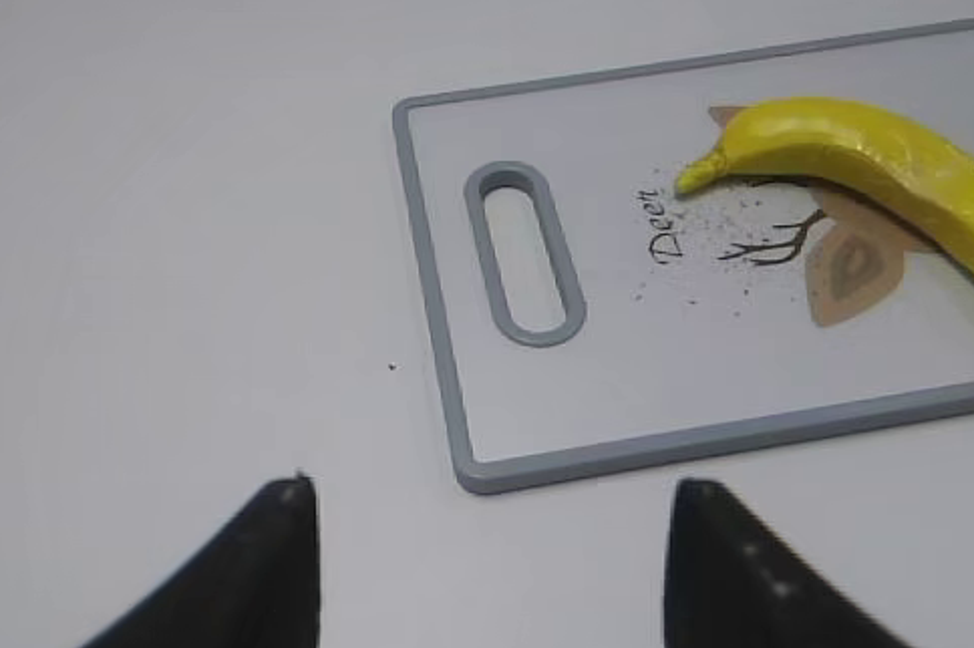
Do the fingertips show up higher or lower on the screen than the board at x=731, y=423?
lower

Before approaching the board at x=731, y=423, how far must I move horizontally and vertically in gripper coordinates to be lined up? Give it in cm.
right: 9.3, down: 10.2

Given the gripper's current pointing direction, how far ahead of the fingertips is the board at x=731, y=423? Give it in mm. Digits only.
226

